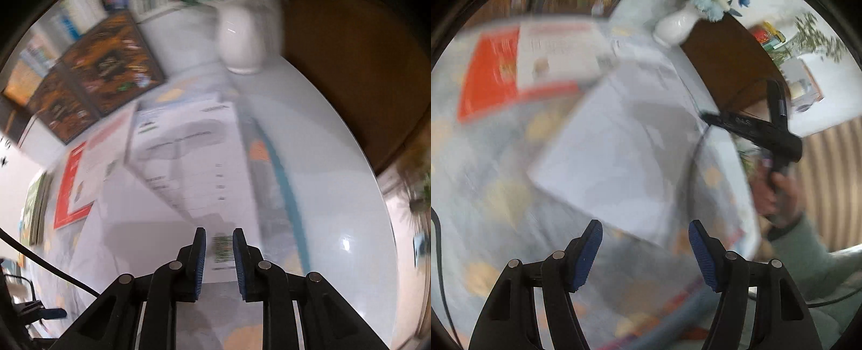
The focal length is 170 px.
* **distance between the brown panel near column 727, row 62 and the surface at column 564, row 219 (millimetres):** 553
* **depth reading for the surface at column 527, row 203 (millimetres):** 130
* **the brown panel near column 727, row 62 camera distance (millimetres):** 357
